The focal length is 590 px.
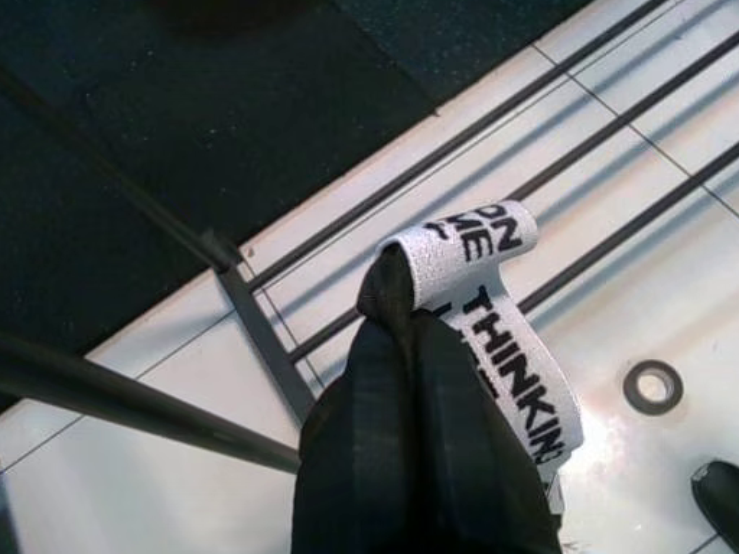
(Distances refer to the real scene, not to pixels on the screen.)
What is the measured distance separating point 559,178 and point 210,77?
58.1 centimetres

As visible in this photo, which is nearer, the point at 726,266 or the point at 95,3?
the point at 726,266

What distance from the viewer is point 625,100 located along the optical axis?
79.8cm

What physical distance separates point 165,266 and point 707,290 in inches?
27.82

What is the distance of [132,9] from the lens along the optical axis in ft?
3.460

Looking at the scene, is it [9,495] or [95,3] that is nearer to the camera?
[9,495]

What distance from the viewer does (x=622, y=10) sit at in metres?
0.851

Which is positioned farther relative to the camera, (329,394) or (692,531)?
(692,531)

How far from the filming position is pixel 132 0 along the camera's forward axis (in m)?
1.063

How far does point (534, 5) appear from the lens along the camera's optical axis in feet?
2.880

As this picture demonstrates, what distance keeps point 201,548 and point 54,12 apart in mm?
1014

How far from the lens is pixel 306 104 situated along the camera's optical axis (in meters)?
0.895

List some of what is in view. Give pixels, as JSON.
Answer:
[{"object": "printed strap", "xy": [505, 332]}]

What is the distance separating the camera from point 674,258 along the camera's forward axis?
2.303 ft

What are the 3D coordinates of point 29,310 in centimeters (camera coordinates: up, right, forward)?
(-5.1, -50.8, 86.1)

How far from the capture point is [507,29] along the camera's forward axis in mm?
871

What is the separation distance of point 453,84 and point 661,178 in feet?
1.028

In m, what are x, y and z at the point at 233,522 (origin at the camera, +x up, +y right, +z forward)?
(-0.290, -0.161, 0.689)
